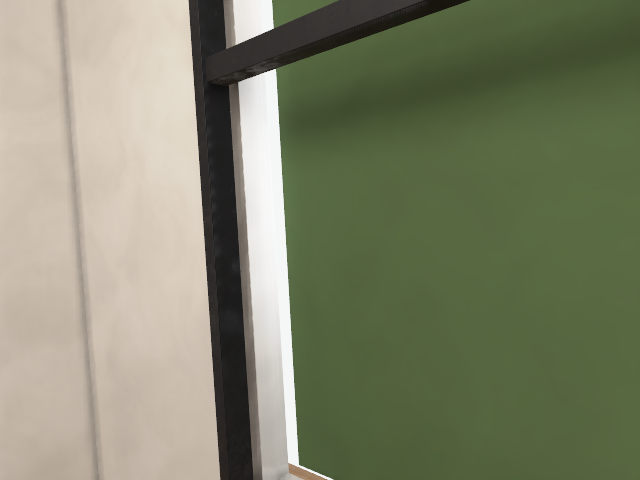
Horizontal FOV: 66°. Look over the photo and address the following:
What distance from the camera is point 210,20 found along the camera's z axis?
122.0 cm

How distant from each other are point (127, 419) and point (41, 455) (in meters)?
0.398

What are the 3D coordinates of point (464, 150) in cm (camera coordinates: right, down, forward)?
(29.8, -18.4, 100.7)

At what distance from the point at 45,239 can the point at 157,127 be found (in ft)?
2.501

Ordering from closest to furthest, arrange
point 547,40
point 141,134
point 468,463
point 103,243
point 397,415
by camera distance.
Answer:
point 547,40 < point 468,463 < point 397,415 < point 141,134 < point 103,243

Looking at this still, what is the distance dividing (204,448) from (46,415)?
0.829 m

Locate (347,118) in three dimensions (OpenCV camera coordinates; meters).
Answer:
(0.068, -0.299, 1.202)

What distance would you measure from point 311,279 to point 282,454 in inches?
20.33

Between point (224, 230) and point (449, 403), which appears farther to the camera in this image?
point (224, 230)

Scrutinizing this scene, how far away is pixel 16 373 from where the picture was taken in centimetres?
185.2

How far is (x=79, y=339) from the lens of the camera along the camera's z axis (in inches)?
79.67

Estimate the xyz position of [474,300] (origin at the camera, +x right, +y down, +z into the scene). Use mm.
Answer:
(321, 126, 1017)

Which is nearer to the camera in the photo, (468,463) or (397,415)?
(468,463)

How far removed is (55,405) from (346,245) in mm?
1483

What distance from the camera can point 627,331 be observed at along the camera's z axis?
836 mm

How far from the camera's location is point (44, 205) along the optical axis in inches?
75.89

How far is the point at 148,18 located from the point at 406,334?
4.117ft

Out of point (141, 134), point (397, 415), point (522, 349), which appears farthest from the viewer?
point (141, 134)

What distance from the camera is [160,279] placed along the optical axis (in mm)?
1620

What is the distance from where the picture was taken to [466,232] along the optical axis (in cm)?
101.7

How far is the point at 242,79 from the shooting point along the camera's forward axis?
1199mm

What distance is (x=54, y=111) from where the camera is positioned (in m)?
1.957
